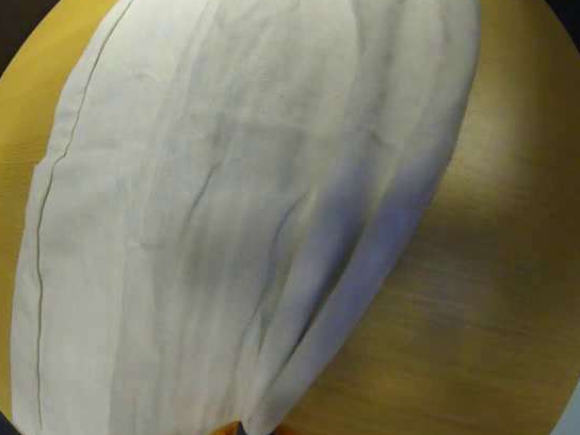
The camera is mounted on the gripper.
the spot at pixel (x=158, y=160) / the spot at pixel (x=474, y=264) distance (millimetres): 165
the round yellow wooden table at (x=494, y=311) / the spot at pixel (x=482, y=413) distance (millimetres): 49
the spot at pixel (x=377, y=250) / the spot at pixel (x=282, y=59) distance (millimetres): 122
